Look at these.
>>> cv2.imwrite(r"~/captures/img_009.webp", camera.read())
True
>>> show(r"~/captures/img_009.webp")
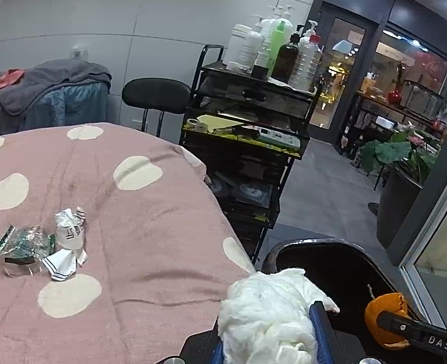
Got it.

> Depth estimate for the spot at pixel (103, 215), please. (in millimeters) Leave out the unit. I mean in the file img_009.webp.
336
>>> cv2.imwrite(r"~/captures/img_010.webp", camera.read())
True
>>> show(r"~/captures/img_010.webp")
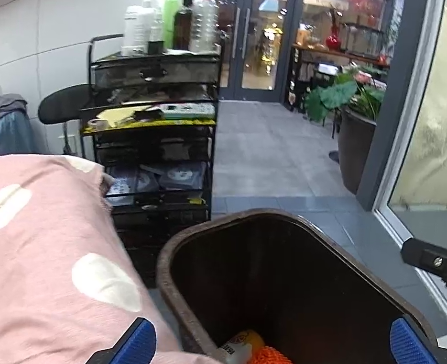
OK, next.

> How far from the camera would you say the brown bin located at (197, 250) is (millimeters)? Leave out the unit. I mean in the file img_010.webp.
349
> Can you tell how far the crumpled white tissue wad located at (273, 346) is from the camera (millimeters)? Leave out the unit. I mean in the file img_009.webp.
78
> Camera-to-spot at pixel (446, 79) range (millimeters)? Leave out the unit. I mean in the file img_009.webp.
3547
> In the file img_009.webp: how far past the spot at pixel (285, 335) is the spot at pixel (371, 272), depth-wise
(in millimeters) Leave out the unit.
335
